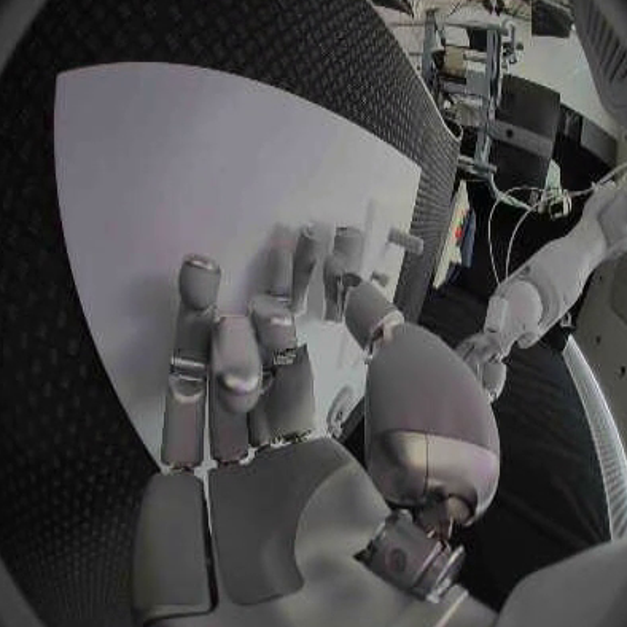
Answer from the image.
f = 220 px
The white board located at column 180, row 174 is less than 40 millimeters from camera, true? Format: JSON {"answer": false}
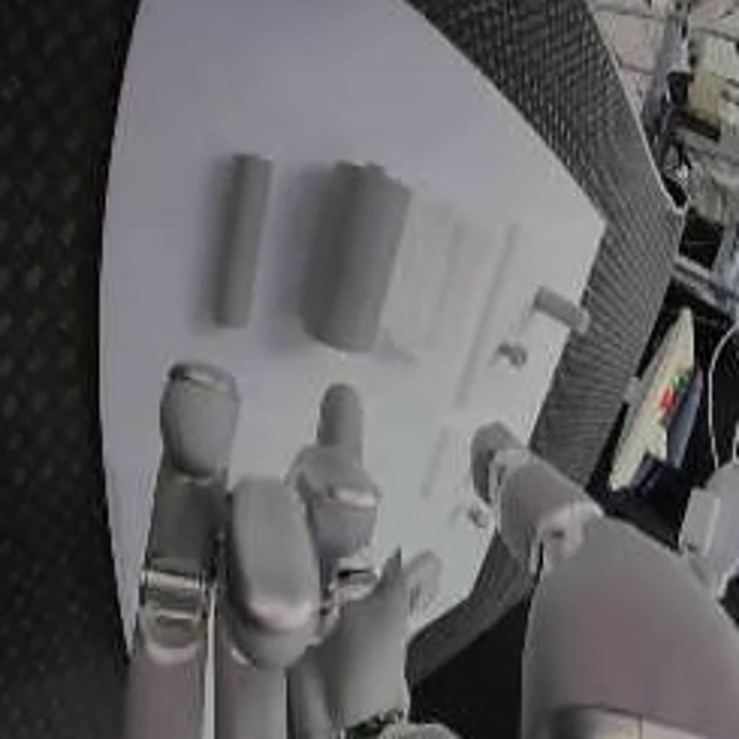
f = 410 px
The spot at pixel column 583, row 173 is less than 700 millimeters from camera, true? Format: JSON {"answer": true}
